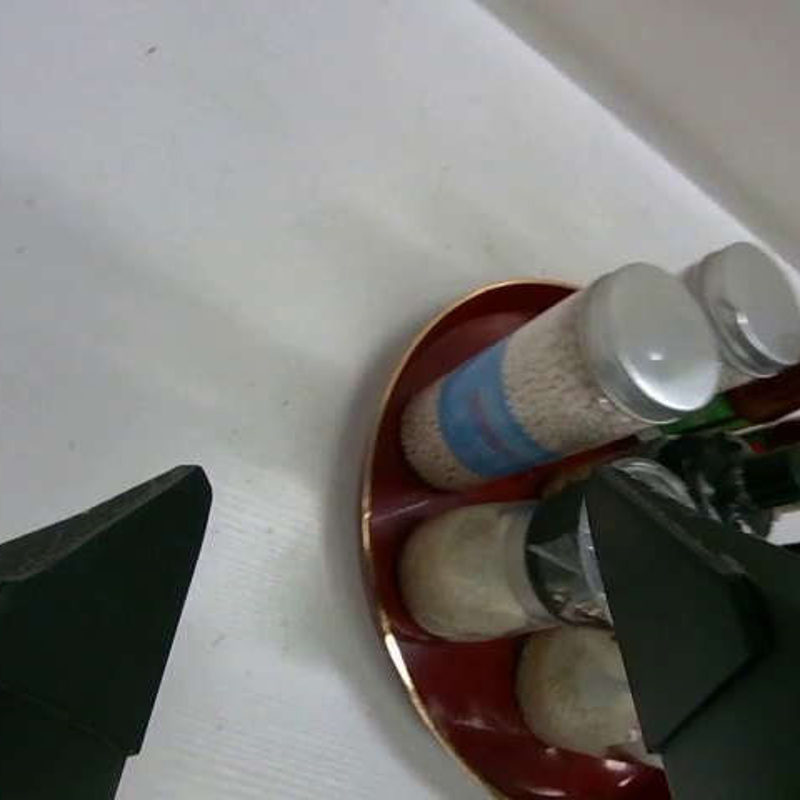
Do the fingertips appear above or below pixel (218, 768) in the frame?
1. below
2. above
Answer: 2.
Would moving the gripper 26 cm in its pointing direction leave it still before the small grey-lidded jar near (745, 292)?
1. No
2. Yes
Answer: 1.
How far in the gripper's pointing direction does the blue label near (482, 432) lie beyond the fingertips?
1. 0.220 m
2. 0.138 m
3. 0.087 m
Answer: 3.
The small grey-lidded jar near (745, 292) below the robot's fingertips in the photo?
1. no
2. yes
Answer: 1.
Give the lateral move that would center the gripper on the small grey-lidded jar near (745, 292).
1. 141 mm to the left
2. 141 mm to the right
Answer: 2.
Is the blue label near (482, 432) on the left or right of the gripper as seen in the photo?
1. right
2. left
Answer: 1.
